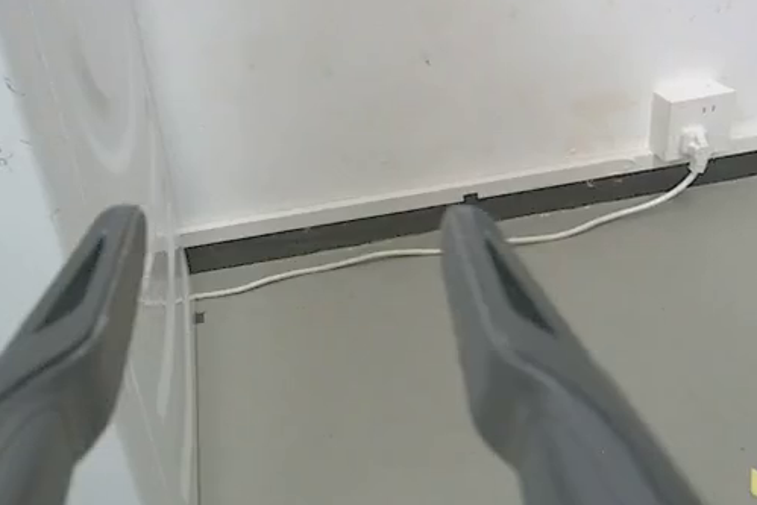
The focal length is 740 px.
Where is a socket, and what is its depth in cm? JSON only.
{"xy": [691, 99], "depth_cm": 94.2}
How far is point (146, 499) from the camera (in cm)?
45.9
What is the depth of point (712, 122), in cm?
95.5
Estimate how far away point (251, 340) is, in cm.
88.3
